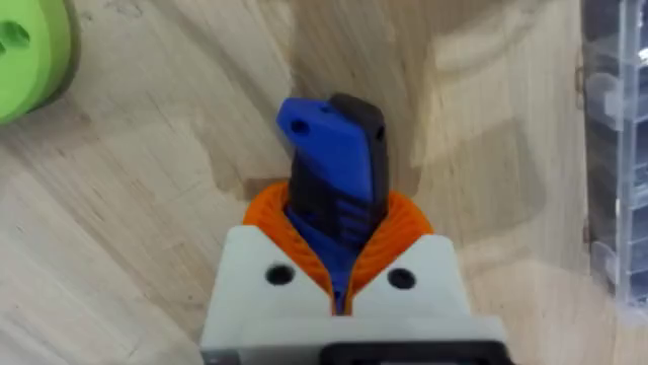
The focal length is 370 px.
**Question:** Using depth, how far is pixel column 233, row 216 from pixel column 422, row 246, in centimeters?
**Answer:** Around 10.1 centimeters.

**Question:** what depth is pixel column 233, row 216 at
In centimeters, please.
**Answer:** Around 19.9 centimeters.

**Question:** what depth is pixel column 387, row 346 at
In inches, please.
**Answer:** Around 4.2 inches.

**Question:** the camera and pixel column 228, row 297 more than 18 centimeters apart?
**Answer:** No.

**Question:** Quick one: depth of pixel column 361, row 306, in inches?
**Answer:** Around 5.1 inches.

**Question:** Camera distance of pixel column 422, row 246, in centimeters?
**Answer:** Around 15.4 centimeters.

